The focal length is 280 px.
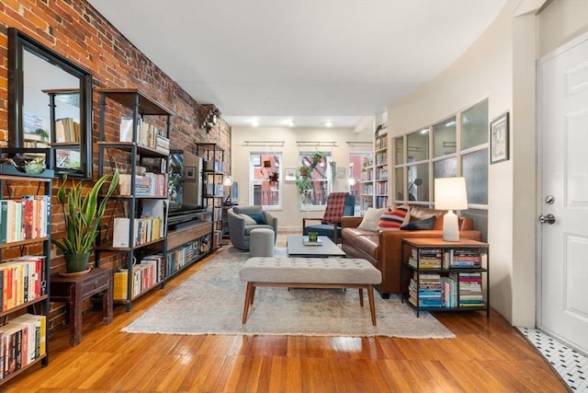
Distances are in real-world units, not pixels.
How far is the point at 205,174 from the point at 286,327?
10.7 ft

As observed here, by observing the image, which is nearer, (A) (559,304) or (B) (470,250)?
(A) (559,304)

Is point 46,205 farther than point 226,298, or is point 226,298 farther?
point 226,298

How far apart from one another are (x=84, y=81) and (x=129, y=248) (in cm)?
142

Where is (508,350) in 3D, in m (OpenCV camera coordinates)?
(1.44, 1.03, 1.91)

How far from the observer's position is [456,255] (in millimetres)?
2438

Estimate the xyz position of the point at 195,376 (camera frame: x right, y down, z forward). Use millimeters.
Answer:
(-563, 1026, 1618)

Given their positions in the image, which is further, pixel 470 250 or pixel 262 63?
pixel 262 63

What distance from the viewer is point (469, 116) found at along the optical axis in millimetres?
3152

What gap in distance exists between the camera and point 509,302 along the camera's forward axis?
2305 millimetres

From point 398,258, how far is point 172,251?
8.46ft

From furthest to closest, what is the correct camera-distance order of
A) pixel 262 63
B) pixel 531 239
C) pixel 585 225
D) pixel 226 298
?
pixel 262 63 → pixel 226 298 → pixel 531 239 → pixel 585 225

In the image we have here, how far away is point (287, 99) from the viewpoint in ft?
15.3

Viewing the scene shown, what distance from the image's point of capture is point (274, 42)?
2.89 m

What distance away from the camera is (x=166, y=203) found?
305cm

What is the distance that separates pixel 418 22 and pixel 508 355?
8.89ft

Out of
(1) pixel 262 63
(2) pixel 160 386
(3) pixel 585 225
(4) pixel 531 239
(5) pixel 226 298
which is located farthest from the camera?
(1) pixel 262 63

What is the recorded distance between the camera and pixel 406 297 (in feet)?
9.11

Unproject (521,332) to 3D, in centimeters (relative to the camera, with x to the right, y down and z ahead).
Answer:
(171, 102, 214)

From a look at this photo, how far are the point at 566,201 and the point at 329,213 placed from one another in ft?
13.3

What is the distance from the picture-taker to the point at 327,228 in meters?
5.07

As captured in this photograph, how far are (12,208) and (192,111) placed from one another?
3555 mm

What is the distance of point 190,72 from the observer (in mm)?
3650
